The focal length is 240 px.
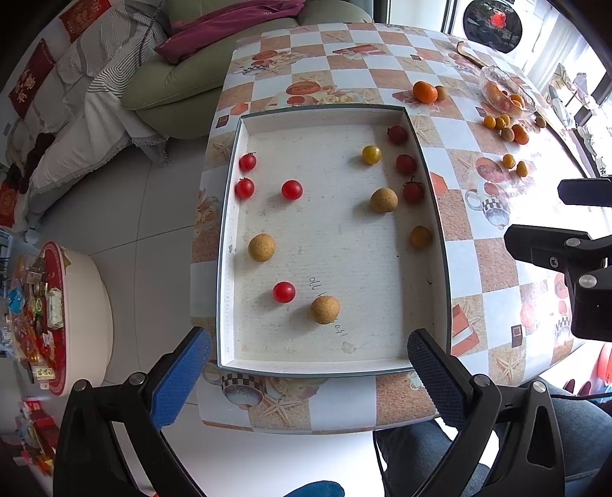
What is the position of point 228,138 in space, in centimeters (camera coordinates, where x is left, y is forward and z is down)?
(11.3, 29.0, -17.3)

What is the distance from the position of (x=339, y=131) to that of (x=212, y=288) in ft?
0.807

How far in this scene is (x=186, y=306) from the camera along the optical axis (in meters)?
0.851

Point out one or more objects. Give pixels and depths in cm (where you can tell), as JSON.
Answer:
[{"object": "green sofa", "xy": [184, 73]}, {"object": "round white stool", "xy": [77, 314]}, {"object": "yellow tomato", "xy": [371, 154], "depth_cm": 23.6}, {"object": "shallow white tray", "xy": [329, 115], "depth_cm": 25.7}]

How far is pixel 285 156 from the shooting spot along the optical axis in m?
0.267

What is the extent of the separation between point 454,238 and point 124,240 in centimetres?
136.1

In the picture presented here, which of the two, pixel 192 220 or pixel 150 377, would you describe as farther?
pixel 192 220

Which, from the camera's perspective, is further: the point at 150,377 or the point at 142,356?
the point at 142,356

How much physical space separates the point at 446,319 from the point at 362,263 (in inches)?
3.87

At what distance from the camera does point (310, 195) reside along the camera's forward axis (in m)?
0.250

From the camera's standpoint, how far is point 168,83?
554 mm

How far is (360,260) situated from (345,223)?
0.041 m

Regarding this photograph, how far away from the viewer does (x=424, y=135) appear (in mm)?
259

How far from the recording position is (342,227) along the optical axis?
238 mm

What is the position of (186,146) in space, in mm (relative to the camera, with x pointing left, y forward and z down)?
(653, 1038, -614)

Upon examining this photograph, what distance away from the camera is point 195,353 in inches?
3.54

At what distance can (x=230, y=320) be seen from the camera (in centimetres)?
22.6

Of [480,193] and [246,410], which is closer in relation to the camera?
[246,410]
